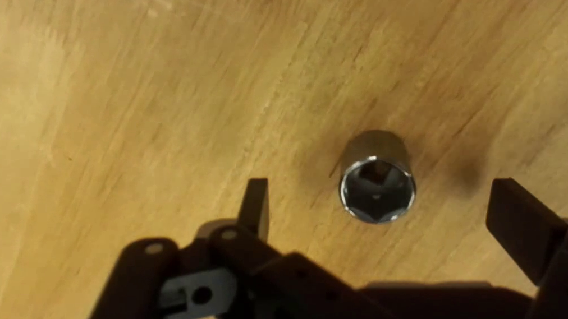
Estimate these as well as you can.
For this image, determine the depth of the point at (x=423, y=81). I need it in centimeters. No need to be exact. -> 15 cm
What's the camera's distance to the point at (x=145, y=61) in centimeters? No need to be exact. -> 17 cm
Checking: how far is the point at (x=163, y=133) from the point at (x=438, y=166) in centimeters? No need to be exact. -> 12 cm
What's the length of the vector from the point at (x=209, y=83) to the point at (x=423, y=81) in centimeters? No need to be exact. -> 9 cm
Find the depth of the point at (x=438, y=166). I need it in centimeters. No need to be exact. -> 17 cm
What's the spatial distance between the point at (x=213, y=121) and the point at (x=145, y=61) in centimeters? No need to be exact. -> 4 cm
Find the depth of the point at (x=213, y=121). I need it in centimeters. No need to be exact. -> 18 cm
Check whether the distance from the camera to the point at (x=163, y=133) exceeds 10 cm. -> Yes
